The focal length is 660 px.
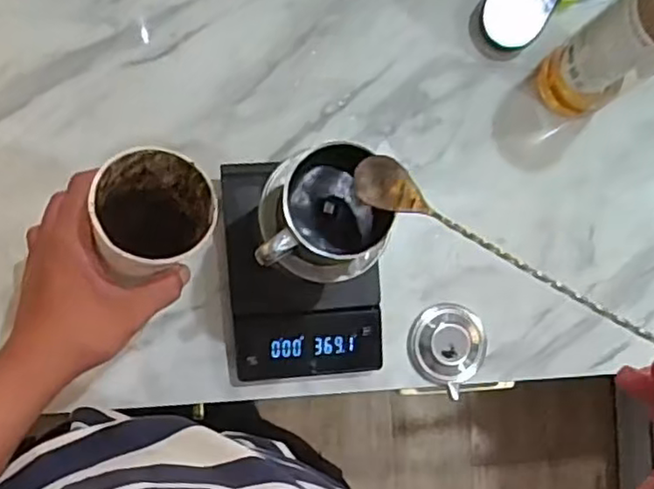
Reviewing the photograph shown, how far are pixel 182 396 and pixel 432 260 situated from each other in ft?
0.84

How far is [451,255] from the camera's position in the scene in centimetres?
62.3

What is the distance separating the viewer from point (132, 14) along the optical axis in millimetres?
591

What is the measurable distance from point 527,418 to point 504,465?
12.3 cm

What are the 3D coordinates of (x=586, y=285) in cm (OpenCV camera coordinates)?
(24.4, 4.5, 64.7)

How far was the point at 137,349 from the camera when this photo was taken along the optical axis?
1.798 ft

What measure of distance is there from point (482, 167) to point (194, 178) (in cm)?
30.3

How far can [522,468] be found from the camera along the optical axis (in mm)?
1482

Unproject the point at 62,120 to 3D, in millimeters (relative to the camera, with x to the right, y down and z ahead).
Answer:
(-223, -99, 564)

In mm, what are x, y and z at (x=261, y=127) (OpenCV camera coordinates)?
(-59, -95, 595)

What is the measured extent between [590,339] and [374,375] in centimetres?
20.7

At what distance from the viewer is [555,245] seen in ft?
2.11

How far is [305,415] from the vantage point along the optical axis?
4.463 ft

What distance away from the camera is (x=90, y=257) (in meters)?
0.42

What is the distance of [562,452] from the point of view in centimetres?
145.6

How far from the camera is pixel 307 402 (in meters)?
1.36
